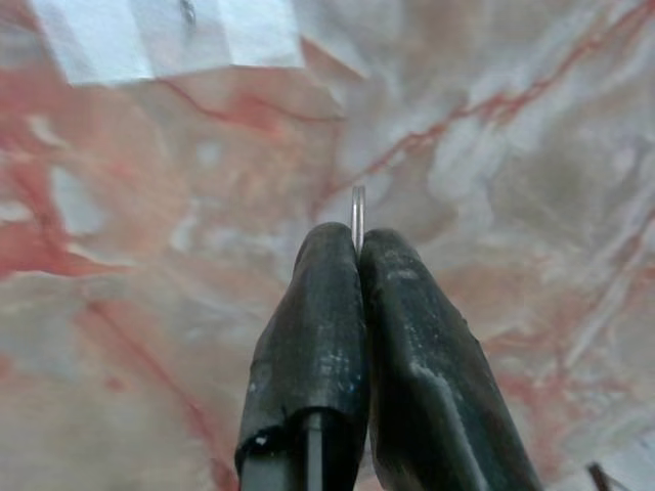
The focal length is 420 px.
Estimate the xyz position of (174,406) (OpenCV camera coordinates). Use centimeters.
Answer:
(-10.0, 11.7, 27.4)

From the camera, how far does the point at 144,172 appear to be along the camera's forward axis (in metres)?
0.202

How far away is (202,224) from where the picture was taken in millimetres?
223

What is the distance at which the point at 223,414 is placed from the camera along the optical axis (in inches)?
11.53

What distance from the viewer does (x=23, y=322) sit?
21.5 centimetres

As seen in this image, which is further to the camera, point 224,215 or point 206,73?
point 224,215

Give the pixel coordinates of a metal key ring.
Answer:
(358,211)

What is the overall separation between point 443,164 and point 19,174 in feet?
0.738

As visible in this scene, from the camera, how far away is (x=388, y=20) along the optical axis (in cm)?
20.8

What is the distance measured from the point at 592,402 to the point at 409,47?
51.5 cm

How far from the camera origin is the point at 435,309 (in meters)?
0.064

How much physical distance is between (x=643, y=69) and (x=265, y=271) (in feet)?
0.962

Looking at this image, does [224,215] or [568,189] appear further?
[568,189]

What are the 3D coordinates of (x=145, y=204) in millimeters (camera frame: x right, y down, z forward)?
(-90, -14, 209)

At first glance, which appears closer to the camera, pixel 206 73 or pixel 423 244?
pixel 206 73

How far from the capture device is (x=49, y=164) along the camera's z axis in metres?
0.187

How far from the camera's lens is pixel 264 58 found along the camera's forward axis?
196 millimetres

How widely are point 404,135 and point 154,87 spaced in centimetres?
13.6
